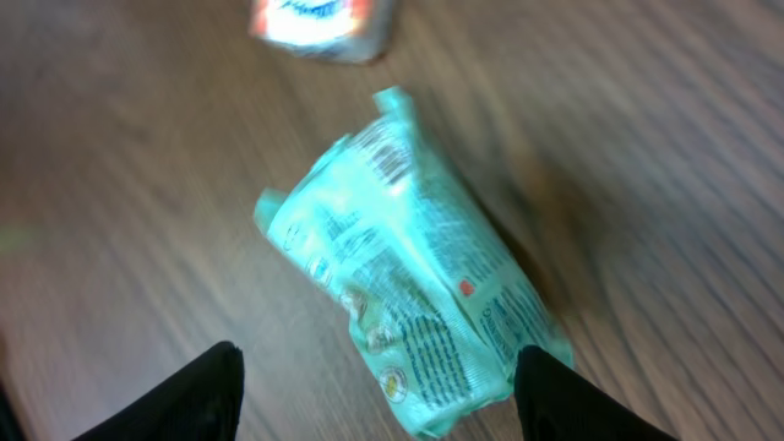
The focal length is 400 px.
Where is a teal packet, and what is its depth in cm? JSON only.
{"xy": [380, 226], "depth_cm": 15.2}
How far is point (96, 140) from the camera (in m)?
0.23
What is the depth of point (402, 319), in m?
0.15
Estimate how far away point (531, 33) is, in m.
0.15
